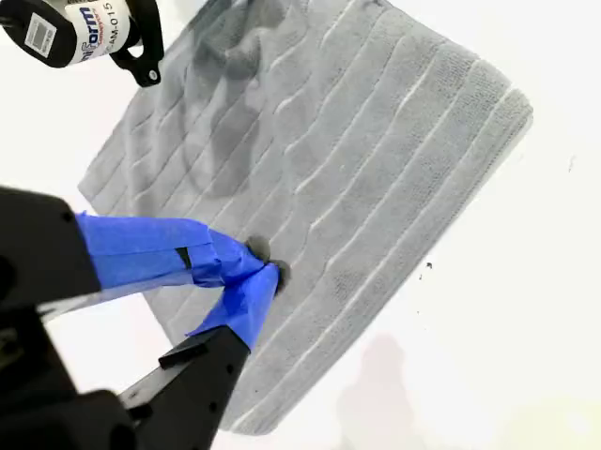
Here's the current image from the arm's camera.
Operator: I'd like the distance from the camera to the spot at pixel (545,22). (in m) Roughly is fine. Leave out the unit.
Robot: 0.20
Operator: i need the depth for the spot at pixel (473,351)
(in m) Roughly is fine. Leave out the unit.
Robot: 0.22
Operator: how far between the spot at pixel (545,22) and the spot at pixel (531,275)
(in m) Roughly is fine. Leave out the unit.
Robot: 0.12
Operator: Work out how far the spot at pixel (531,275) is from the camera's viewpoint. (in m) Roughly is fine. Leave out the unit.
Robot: 0.21
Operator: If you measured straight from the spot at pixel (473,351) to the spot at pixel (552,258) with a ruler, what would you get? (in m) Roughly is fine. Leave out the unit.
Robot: 0.06
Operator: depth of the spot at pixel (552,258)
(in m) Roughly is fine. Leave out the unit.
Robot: 0.20
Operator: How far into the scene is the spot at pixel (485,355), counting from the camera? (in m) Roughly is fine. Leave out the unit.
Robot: 0.21
